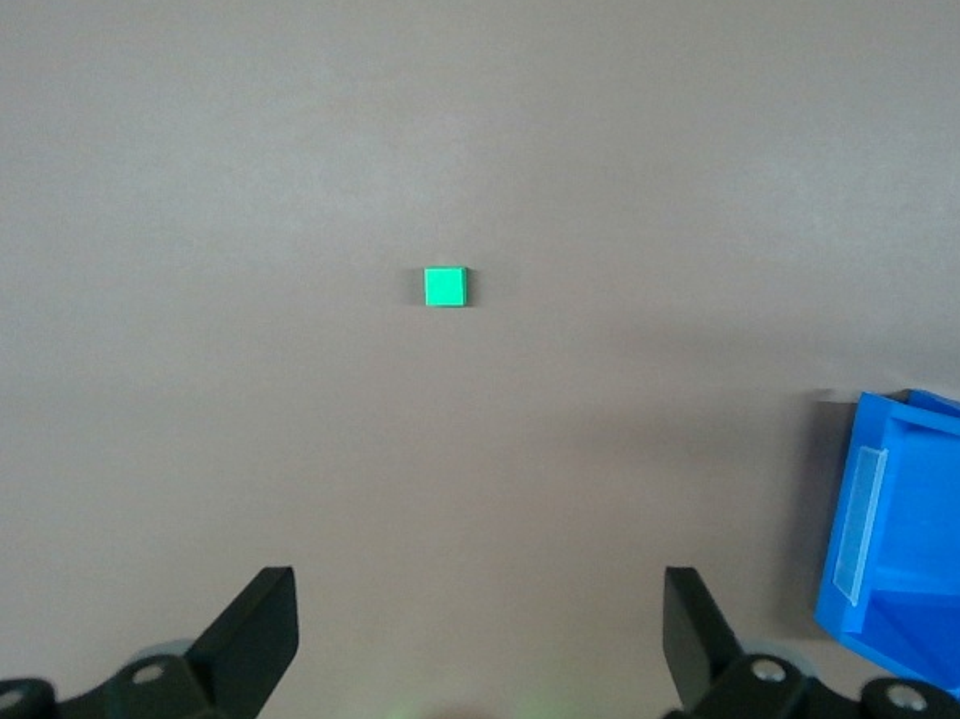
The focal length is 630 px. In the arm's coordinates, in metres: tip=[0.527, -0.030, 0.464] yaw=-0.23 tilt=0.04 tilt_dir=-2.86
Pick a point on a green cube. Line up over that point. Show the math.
Green cube: at (446, 287)
Going straight down, the gripper lands at: (528, 384)
Error right in the picture ≈ -0.073 m
Error up in the picture ≈ 0.096 m
Picture right, in the arm's axes = (cos(yaw), sin(yaw)) = (cos(-0.23), sin(-0.23)) = (0.974, -0.228)
Picture up, in the arm's axes = (-sin(yaw), cos(yaw)) = (0.228, 0.974)
Move = error right × picture right + error up × picture up = -0.073 × (0.974, -0.228) + 0.096 × (0.228, 0.974) = (-0.049, 0.110) m
New position = tip + move = (0.527, -0.030) + (-0.049, 0.110) = (0.478, 0.080) m
Distance to move = √((-0.049)² + 0.110²) = 0.120 m
Lined up before the move (within 0.02 m)? 0.120 ≥ 0.02, so no
